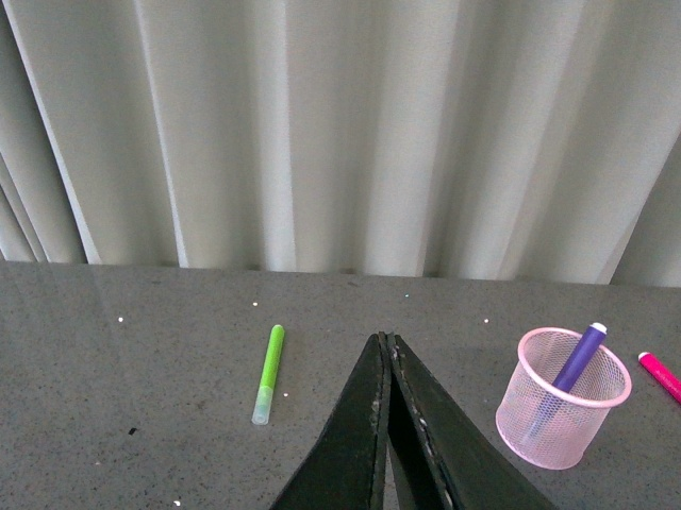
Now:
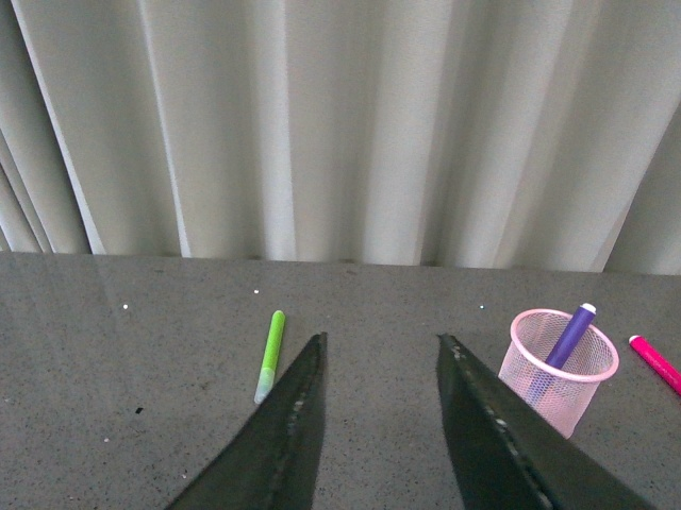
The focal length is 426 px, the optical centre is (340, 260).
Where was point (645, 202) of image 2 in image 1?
[654, 212]
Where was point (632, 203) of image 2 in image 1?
[641, 213]
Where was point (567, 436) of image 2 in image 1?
[576, 461]
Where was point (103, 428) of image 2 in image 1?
[95, 451]
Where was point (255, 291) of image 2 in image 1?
[254, 304]
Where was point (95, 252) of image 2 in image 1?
[90, 262]
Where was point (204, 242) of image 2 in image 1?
[202, 252]
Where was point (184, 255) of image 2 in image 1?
[182, 265]
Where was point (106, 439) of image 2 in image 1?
[98, 462]
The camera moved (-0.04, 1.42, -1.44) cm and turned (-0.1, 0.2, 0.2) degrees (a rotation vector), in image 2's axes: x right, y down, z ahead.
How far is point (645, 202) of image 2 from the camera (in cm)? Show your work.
Match in image 1: (654, 212)
Lens distortion: small
Corrected for the turn = (654, 212) rotated by (0.1, -0.2, -0.2) degrees = (652, 210)
Disparity in y = 210 - 202 = 8 px, too small to triangulate
Estimated depth ≈ 62.1 cm
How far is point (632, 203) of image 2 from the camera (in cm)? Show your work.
Match in image 1: (641, 213)
Lens distortion: small
Corrected for the turn = (641, 213) rotated by (0.1, -0.2, -0.2) degrees = (639, 211)
Disparity in y = 211 - 203 = 8 px, too small to triangulate
Estimated depth ≈ 62.0 cm
